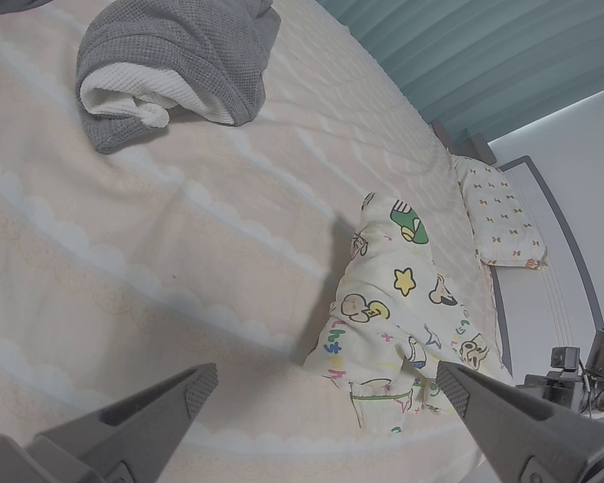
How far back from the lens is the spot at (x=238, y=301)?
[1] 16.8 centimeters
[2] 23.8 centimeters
1
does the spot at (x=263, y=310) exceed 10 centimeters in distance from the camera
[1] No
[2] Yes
2
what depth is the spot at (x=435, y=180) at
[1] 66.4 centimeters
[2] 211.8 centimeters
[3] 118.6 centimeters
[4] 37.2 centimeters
1
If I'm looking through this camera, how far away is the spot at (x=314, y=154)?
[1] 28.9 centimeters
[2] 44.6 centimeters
1
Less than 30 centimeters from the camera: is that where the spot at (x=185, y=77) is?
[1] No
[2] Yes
2
